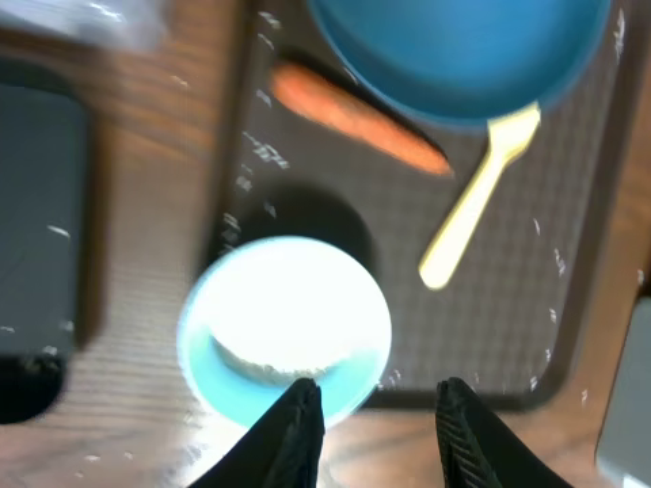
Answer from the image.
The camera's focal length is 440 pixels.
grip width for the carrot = 23 mm.
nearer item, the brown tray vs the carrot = The carrot.
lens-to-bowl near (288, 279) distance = 286 mm.
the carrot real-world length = 130 mm.
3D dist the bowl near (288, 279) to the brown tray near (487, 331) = 165 mm.
